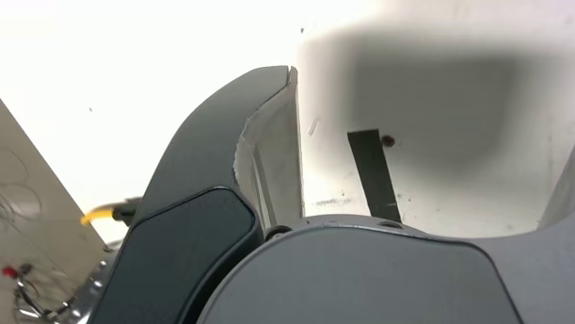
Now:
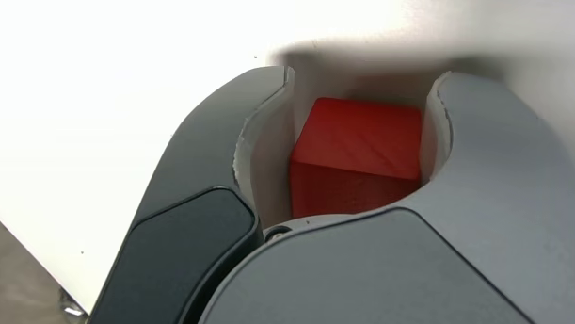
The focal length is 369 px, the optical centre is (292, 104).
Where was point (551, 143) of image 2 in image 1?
out of view
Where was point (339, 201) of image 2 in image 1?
out of view
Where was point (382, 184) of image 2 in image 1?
out of view
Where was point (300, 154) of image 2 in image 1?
out of view
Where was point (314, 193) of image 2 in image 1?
out of view
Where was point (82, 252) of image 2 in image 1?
[88, 109]
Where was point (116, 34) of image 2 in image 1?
out of view
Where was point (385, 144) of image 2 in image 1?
out of view
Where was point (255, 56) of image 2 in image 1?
out of view
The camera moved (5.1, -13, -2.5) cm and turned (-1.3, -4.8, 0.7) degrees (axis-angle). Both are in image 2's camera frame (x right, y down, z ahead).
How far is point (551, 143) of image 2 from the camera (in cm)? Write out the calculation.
Same point in image 1: out of view, so can't triangulate
Depth by eye ~ 7.4 cm
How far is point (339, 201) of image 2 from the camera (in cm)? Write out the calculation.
Same point in image 1: out of view, so can't triangulate
Depth by eye ~ 11.6 cm
